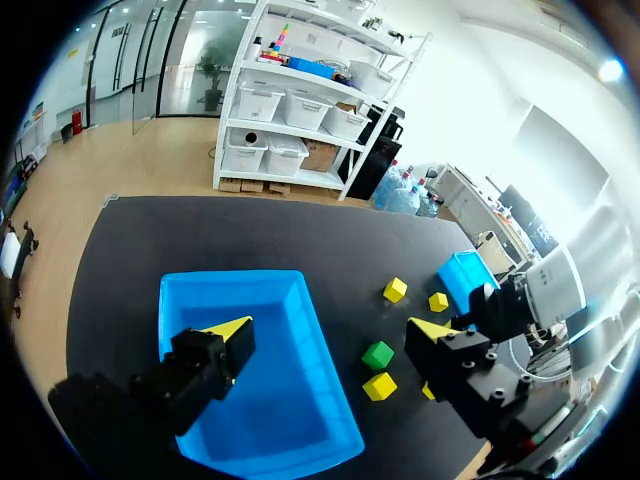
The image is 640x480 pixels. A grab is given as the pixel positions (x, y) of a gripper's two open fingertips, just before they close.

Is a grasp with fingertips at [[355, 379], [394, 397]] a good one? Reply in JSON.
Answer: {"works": true}

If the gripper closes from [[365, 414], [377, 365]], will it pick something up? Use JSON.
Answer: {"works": false, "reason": "blocked"}

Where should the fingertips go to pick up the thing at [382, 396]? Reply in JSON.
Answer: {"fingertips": [[357, 399], [392, 374]]}

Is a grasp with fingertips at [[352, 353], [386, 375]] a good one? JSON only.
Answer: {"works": false, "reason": "blocked"}

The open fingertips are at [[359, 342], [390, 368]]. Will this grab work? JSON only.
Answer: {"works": true}

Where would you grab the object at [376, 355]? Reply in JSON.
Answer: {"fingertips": [[362, 346], [386, 368]]}

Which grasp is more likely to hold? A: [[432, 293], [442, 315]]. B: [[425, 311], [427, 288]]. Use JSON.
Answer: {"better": "A", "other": "slips"}

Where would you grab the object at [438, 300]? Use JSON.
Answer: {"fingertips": [[434, 292], [440, 319]]}

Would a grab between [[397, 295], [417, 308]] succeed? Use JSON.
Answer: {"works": false, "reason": "finger_hits_object"}

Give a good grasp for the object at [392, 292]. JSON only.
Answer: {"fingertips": [[381, 284], [402, 299]]}

